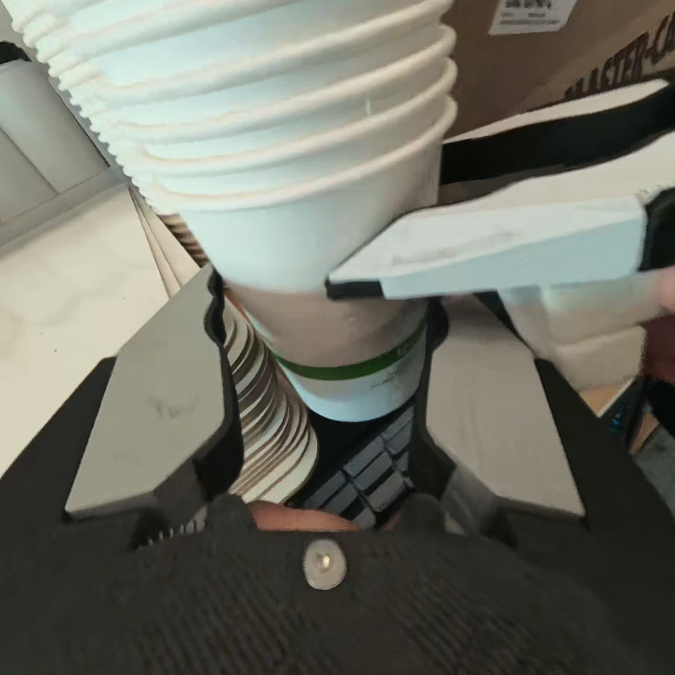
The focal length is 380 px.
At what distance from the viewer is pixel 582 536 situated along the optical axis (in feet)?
0.200

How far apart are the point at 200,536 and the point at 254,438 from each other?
11.2cm

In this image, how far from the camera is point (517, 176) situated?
13.4 centimetres

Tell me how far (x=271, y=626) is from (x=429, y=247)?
71 mm

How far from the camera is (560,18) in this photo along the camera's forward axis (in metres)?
0.148

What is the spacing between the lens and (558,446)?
0.238ft

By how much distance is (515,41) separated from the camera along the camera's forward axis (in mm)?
141

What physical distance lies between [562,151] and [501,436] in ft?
0.347

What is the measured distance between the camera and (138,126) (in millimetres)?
73

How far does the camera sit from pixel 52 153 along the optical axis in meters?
0.433

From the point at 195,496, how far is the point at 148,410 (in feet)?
0.064

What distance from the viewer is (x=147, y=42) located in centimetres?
6.0

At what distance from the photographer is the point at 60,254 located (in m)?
0.259

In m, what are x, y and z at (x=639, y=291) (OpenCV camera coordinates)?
(0.068, -0.011, 0.086)

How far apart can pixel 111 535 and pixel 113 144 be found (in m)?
0.082

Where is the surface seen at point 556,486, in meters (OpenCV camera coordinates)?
(0.036, 0.024, 0.067)

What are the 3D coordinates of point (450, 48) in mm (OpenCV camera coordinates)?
(24, -63, 76)
